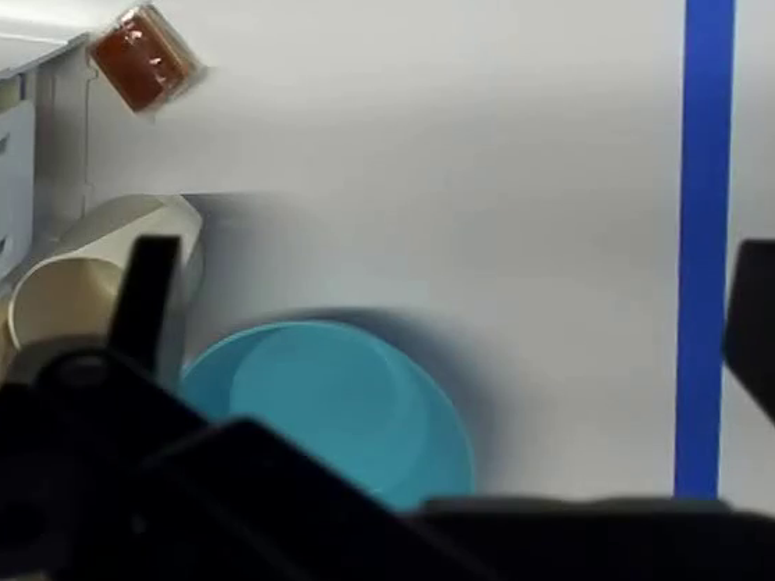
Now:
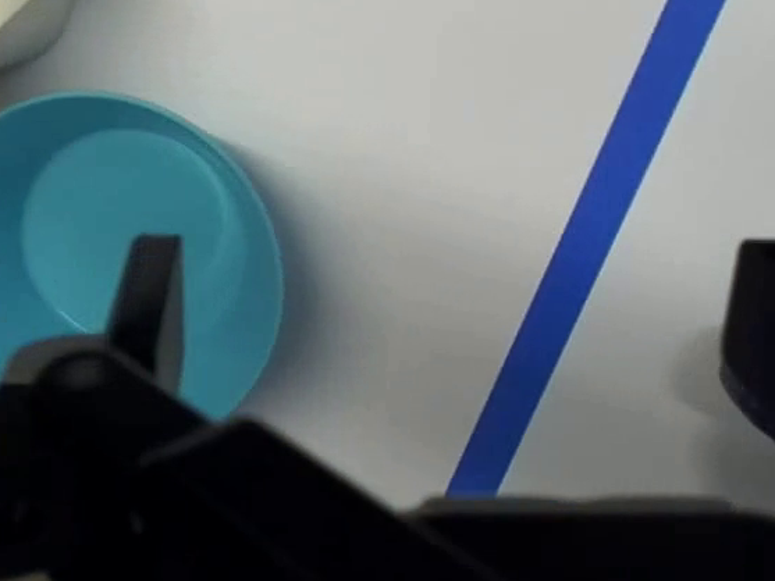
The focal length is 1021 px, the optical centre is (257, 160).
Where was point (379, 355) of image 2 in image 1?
[566, 432]
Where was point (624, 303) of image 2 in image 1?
hidden
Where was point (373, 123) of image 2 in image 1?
[481, 251]
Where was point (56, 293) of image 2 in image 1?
hidden
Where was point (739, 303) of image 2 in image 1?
on the gripper
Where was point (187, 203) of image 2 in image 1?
[357, 368]
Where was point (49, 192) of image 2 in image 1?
[244, 399]
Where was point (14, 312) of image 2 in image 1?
hidden
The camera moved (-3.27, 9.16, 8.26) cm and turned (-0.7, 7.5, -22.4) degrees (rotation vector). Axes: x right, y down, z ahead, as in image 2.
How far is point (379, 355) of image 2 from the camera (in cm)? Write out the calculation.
In image 1: (566, 432)
Lens distortion: small
Corrected for the turn = (566, 432) rotated by (0.7, -7.5, 22.4) degrees = (308, 482)
Parallax in y = 482 - 355 = 127 px
Pixels from centre = 482 - 160 = 322 px
Depth = (focal length * move down - pixels from centre * move ahead) / parallax = (1021 * 9.16 - 322 * 8.26) / 127 = (9352.36 - 2659.72) / 127 = 6692.64 / 127 = 52.7 cm
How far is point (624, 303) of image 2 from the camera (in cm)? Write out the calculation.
In image 1: hidden, so can't triangulate
Estimated depth ~ 49.3 cm
